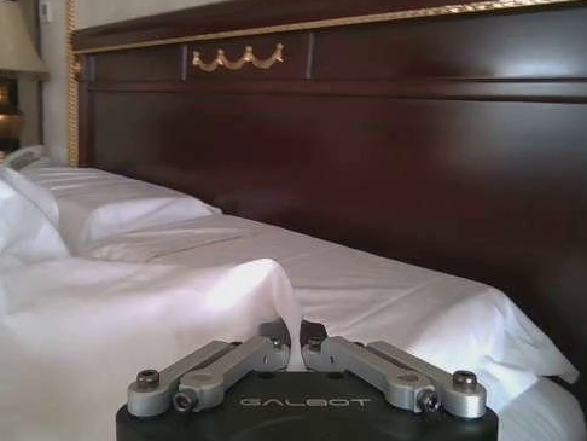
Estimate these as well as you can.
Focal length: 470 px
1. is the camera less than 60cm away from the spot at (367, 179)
No.
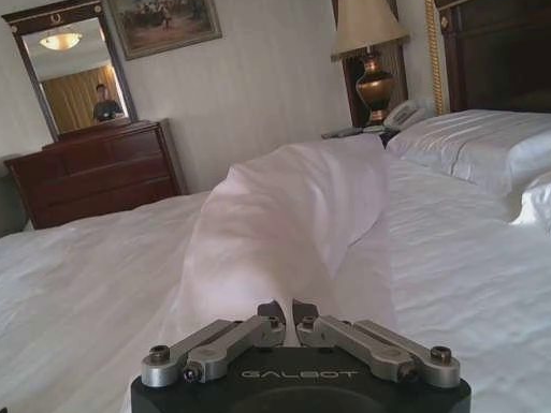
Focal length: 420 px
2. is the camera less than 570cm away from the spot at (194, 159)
Yes.
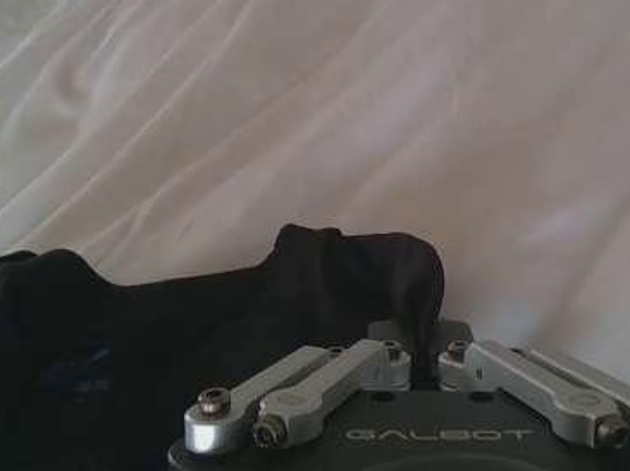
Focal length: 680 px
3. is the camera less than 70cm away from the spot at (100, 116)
Yes.
